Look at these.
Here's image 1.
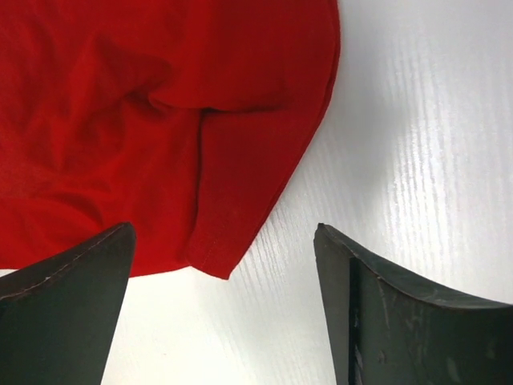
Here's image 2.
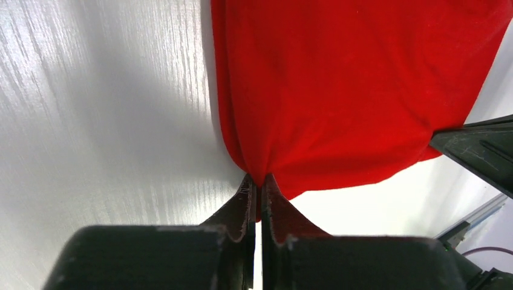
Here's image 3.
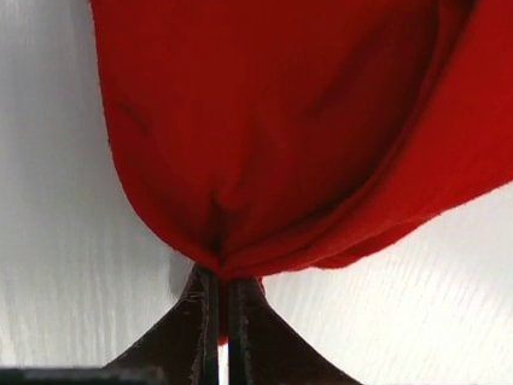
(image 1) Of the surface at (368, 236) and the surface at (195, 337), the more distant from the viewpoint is the surface at (195, 337).
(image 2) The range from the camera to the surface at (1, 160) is 8.8 cm.
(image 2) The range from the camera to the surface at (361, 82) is 15.3 cm.
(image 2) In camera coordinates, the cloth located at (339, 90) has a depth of 14.7 cm.
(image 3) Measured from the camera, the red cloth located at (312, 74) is 13.1 cm away.
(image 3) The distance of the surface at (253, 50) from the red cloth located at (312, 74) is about 1.7 cm.
